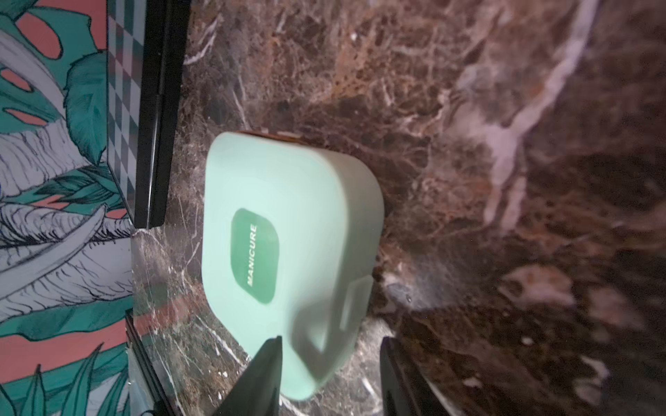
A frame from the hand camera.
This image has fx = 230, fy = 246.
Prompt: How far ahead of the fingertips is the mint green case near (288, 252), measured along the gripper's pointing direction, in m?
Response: That'd be 0.016 m.

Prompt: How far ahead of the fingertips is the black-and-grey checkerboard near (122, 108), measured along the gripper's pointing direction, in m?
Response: That'd be 0.201 m.

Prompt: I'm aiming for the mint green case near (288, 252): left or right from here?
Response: That's left.

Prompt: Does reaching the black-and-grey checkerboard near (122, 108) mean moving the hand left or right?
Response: Left, that's it.

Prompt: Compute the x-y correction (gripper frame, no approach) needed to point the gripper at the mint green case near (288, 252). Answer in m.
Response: In gripper coordinates, pointing the fingers straight at the mint green case near (288, 252) calls for a shift of 0.018 m to the left and 0.032 m up.

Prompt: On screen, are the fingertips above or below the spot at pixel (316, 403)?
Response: The fingertips appear above the spot at pixel (316, 403) in the 2D image.

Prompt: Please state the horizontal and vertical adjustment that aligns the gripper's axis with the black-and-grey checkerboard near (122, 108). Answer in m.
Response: You'd move 0.220 m to the left and 0.071 m up.

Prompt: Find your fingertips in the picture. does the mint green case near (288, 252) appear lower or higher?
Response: In the picture, the mint green case near (288, 252) appears higher than the fingertips.

